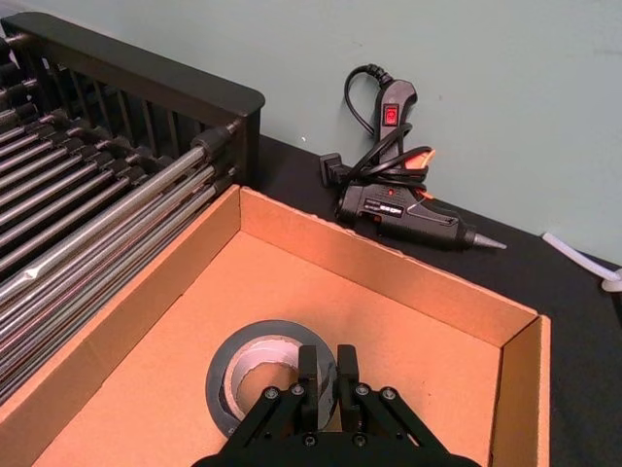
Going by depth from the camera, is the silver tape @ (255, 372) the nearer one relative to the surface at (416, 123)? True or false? true
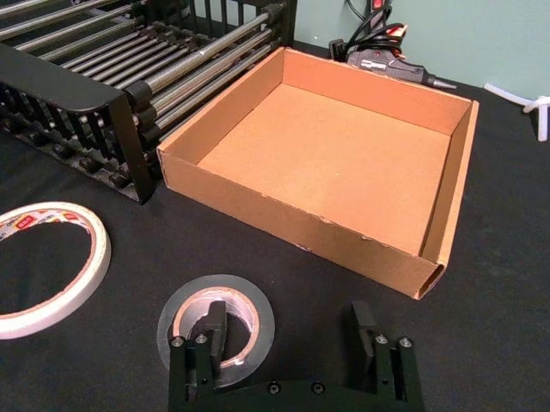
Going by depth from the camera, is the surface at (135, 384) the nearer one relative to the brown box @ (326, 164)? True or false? true
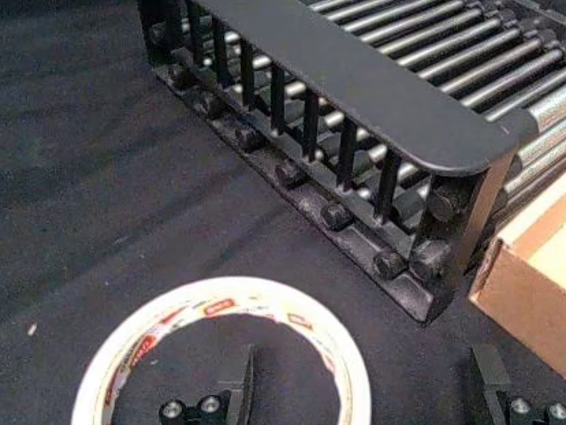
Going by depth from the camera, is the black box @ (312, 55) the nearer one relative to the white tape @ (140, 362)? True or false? true
